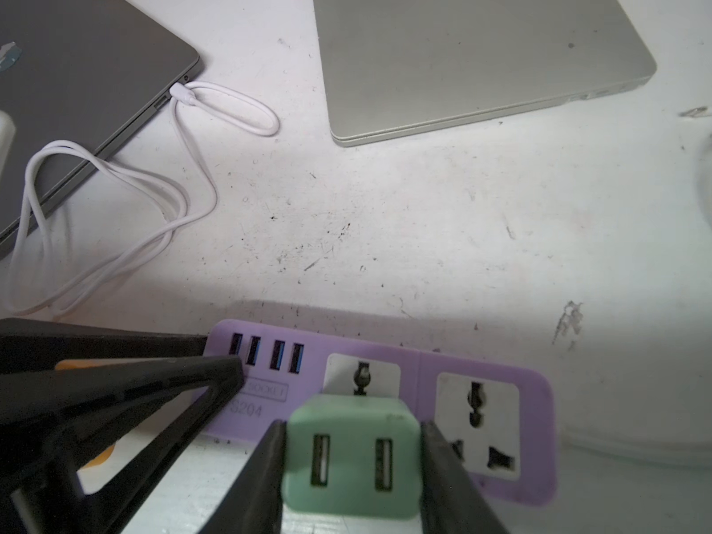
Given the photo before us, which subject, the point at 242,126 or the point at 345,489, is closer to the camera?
the point at 345,489

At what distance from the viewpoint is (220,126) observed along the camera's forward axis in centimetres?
22.5

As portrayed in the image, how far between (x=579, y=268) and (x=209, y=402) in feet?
0.661

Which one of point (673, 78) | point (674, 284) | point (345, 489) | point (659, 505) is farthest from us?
point (673, 78)

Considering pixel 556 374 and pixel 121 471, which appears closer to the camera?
pixel 121 471

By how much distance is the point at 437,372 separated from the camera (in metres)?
0.133

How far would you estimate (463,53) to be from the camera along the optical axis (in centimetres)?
21.5

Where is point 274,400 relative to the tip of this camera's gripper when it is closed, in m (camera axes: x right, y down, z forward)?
(-0.035, 0.006, 0.039)

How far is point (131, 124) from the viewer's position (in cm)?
22.0

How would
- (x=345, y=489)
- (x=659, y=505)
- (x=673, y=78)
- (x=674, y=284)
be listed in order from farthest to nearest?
(x=673, y=78), (x=674, y=284), (x=659, y=505), (x=345, y=489)

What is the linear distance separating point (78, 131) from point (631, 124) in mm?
392

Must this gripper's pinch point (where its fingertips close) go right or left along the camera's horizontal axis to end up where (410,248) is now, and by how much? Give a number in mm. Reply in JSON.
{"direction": "right", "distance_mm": 36}

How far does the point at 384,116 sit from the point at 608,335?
178mm

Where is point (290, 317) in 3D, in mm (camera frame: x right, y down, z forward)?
(-39, 28, 177)

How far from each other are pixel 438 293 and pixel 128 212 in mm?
217

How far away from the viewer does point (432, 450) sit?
8.1 centimetres

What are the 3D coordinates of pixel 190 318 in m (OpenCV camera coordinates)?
(-0.102, 0.030, 0.181)

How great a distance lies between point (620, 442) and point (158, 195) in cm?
30.4

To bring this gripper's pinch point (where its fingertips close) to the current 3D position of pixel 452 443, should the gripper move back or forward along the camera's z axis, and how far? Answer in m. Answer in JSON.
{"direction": "forward", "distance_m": 0.031}

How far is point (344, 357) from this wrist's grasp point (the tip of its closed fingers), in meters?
0.043

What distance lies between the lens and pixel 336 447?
0.082 metres

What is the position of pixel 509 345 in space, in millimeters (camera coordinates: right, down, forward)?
(83, 40, 165)

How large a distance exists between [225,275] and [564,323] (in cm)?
19.8

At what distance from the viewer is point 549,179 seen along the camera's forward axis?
7.61 inches

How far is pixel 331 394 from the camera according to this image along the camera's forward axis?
0.130m

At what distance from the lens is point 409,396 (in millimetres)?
131

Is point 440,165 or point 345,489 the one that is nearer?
point 345,489
